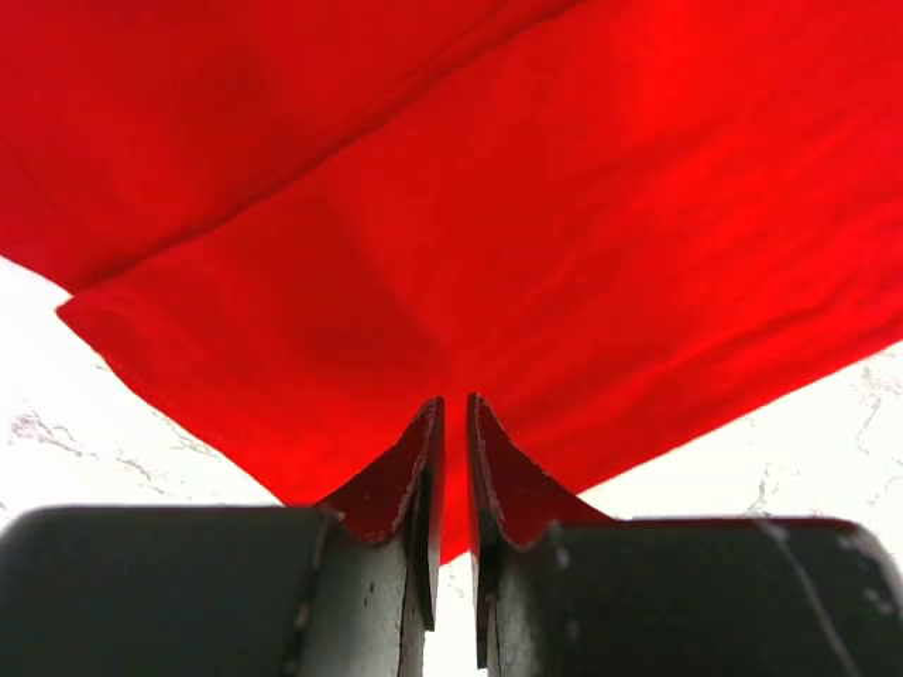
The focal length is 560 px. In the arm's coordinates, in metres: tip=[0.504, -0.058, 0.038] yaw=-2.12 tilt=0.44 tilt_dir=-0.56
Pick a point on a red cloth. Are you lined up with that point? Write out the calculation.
Red cloth: at (613, 217)
Where the gripper would land: (453, 370)
Gap right in the picture ≈ 0.043 m
Gap up in the picture ≈ 0.047 m
Picture right, in the arm's axes = (cos(yaw), sin(yaw)) = (cos(-2.12), sin(-2.12)) = (-0.522, -0.853)
Picture up, in the arm's axes = (-sin(yaw), cos(yaw)) = (0.853, -0.522)
Move = gap right × picture right + gap up × picture up = 0.043 × (-0.522, -0.853) + 0.047 × (0.853, -0.522) = (0.018, -0.061) m
New position = tip + move = (0.504, -0.058) + (0.018, -0.061) = (0.522, -0.119) m
Length of the move = √(0.018² + (-0.061)²) = 0.064 m
Lined up (within 0.02 m)? 0.064 ≥ 0.02, so no
